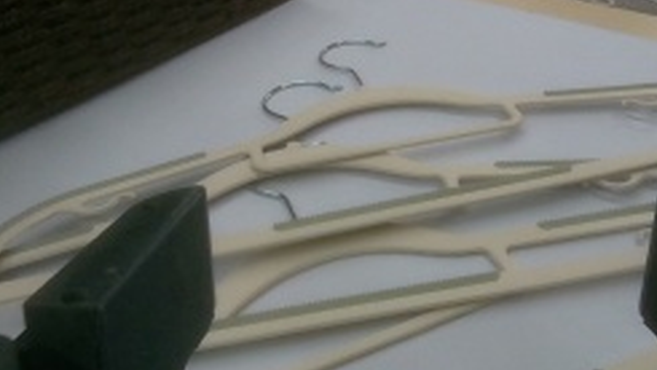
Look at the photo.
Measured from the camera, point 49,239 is 29 cm away.
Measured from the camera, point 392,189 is 30 cm away.
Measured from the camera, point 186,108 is 38 cm away.
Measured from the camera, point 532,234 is 27 cm away.
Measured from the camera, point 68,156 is 35 cm away.
